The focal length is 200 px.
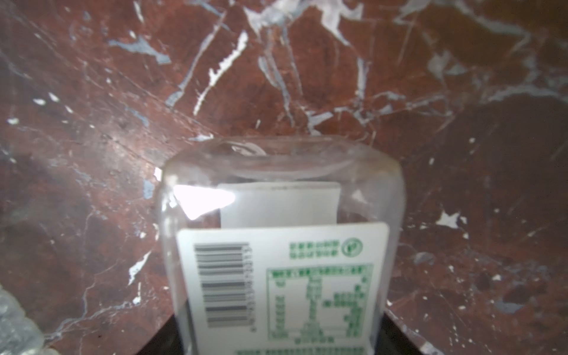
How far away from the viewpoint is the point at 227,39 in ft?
0.246

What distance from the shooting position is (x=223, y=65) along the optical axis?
77mm

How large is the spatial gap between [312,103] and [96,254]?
0.125 metres

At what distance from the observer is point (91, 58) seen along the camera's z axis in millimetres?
75

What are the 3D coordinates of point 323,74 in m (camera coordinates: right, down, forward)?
(0.019, -0.039, 0.080)

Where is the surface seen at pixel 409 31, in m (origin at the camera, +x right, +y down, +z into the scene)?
(0.051, -0.053, 0.076)

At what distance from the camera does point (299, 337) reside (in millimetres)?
59

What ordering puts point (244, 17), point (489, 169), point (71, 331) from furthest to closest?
point (71, 331), point (489, 169), point (244, 17)

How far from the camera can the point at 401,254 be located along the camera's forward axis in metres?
0.106

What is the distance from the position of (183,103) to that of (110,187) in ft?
0.165

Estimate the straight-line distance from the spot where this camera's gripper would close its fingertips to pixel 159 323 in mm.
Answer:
75

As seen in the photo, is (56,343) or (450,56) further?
(56,343)

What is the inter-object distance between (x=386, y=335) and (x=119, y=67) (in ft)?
0.424

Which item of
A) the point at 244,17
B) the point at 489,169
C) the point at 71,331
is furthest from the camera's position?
the point at 71,331

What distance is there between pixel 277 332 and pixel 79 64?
113 mm

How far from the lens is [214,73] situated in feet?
0.257

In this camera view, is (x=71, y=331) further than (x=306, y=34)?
Yes

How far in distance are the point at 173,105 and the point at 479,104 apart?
129mm

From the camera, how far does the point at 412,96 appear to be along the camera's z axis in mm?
83

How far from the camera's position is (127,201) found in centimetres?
9.3

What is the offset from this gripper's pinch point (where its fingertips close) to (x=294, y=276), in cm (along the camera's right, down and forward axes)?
(0.6, -2.6, -4.2)

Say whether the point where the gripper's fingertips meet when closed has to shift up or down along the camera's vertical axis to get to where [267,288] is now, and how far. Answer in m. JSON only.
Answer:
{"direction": "up", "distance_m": 0.023}

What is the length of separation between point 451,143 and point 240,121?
94 millimetres

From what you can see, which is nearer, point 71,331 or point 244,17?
point 244,17

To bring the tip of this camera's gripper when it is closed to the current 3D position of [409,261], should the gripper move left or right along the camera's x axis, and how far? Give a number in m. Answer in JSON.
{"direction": "right", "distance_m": 0.073}

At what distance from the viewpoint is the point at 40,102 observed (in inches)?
3.12

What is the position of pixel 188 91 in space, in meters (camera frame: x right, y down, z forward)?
(-0.035, -0.033, 0.080)
